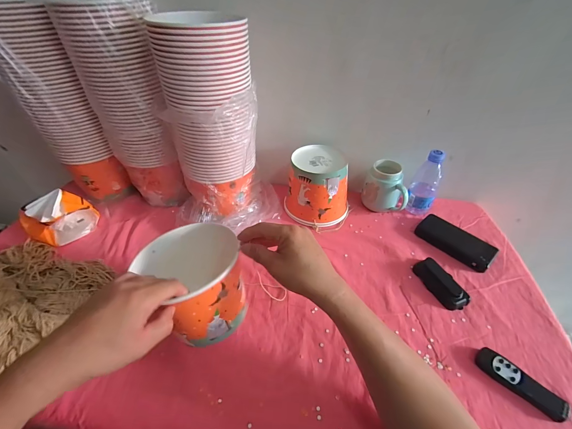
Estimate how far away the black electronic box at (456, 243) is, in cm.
60.2
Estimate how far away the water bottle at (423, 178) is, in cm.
64.5
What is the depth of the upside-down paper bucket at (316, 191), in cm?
66.0
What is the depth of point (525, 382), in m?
0.400
